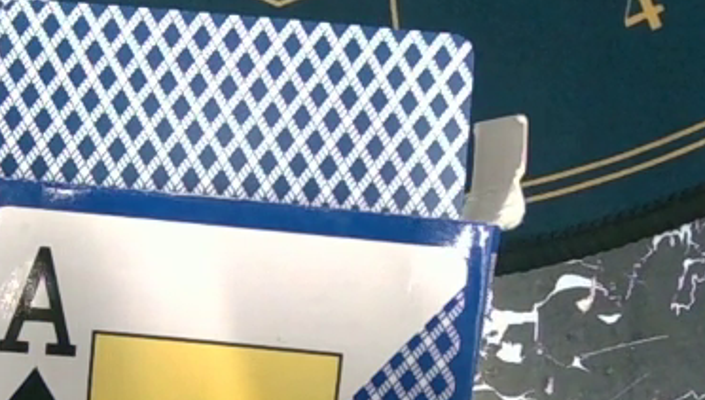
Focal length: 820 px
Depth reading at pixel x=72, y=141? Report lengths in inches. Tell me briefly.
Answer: Roughly 3.9 inches.
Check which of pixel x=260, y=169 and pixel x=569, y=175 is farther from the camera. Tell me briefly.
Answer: It's pixel x=569, y=175.
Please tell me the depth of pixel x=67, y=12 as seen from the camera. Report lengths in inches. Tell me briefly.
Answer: About 4.0 inches.
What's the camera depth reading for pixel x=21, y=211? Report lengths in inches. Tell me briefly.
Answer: 3.7 inches, roughly.
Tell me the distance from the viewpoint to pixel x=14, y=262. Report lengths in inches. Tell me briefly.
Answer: Close to 3.7 inches.
